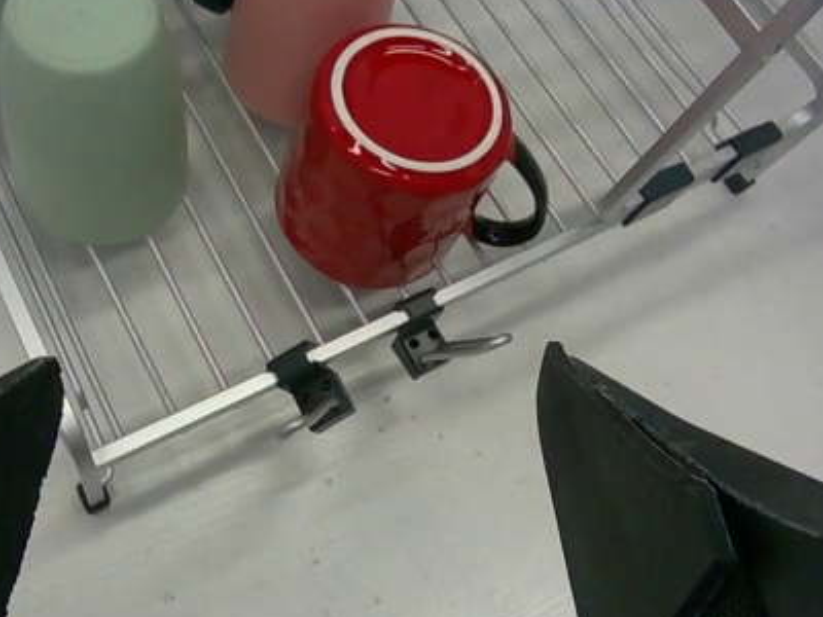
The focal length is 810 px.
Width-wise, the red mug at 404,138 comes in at 105 mm.
